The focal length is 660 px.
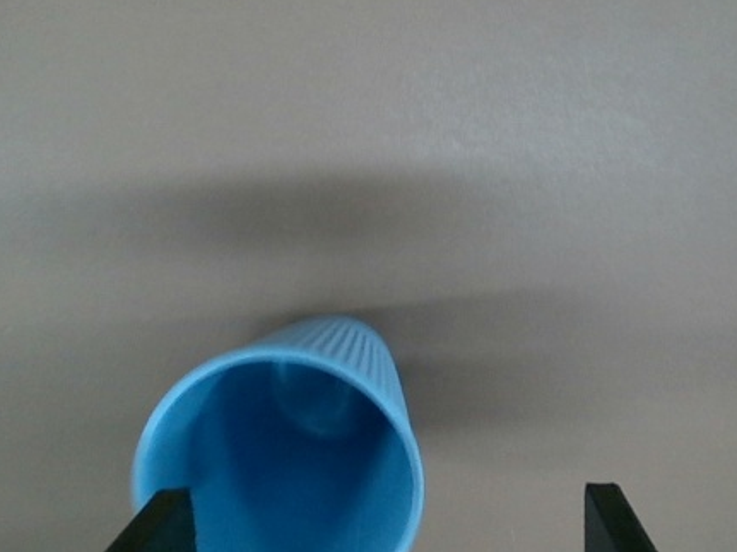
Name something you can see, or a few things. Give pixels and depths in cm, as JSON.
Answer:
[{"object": "cup", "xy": [277, 494], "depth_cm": 24.6}]

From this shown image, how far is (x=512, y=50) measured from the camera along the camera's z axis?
0.273 metres

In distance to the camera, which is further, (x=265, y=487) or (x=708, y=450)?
(x=708, y=450)

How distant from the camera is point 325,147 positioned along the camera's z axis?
286 millimetres

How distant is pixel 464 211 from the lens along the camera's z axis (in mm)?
285

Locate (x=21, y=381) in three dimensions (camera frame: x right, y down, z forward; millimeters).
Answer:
(-156, 48, 316)

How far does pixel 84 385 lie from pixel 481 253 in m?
0.189

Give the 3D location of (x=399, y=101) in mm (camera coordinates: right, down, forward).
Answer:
(13, -74, 280)

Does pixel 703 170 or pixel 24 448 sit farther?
pixel 24 448

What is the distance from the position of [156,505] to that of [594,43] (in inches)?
9.35

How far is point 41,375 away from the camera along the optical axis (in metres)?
0.314

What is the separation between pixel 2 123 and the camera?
298mm

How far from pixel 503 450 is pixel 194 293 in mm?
156

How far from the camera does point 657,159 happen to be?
0.274m

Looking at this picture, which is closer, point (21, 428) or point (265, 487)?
point (265, 487)

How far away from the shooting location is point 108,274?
30.4cm

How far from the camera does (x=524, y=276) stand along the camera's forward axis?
0.942ft

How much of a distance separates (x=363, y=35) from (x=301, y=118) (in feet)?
0.144
